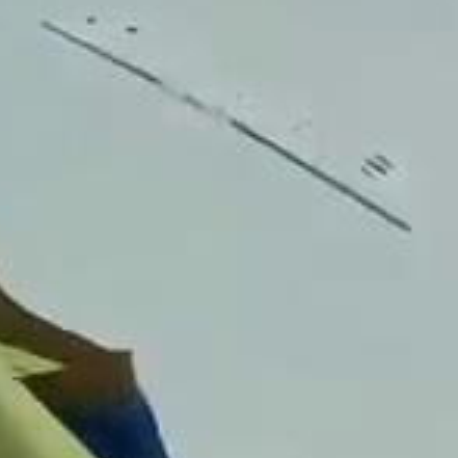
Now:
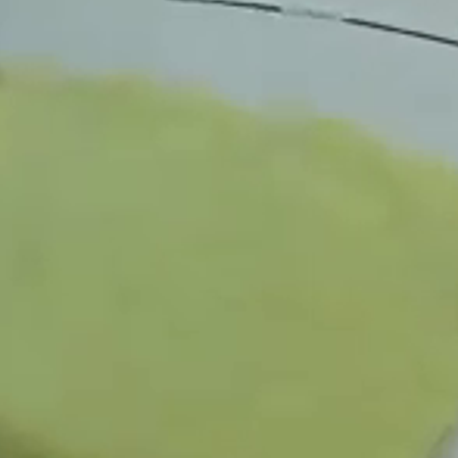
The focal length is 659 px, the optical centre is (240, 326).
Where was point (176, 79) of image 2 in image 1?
out of view
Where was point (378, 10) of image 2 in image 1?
[277, 117]
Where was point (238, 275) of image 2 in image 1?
out of view
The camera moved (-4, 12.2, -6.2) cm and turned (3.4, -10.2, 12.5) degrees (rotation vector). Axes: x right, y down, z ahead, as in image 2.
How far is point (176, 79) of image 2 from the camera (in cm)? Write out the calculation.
Match in image 1: out of view, so can't triangulate
Depth ≈ 37.5 cm
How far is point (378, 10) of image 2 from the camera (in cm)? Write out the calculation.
Match in image 1: (277, 117)
Lens distortion: too large to triangulate
Depth ≈ 44.1 cm
